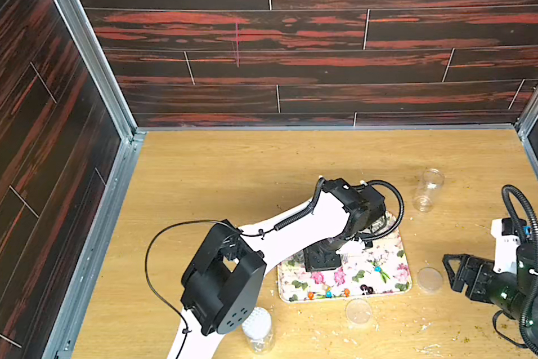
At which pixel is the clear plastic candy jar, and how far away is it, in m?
(430, 180), 0.998 m
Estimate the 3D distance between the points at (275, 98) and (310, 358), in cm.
67.0
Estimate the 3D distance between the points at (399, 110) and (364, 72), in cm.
18.8
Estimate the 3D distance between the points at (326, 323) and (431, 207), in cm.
40.1
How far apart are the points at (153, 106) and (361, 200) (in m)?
0.795
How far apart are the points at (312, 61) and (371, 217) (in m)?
0.477
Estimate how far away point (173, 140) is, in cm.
121.5
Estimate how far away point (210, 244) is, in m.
0.543
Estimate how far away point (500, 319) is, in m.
0.663
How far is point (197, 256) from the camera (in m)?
0.553
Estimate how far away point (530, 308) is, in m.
0.562
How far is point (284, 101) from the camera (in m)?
1.173
